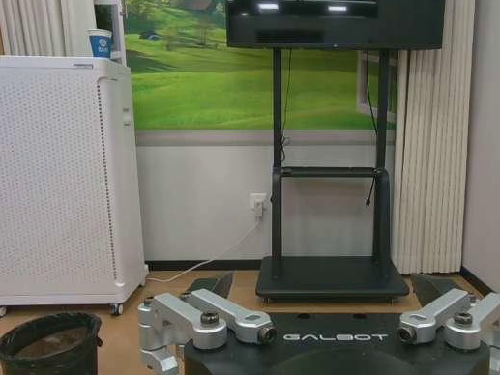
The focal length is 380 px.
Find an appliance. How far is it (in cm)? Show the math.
Pixel: (71, 239)
Endpoints: (73, 58), (73, 302)
Apparent size = 302 − 58 = 244 px
Physical size ≈ 98.5 cm
Depth = focal length × physical size ÷ apparent size = 380 × 98.5 ÷ 244 = 153.4 cm
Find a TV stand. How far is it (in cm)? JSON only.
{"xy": [287, 277], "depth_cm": 179.7}
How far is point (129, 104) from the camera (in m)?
1.65
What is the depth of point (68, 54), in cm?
171.2
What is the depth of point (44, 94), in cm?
140.2
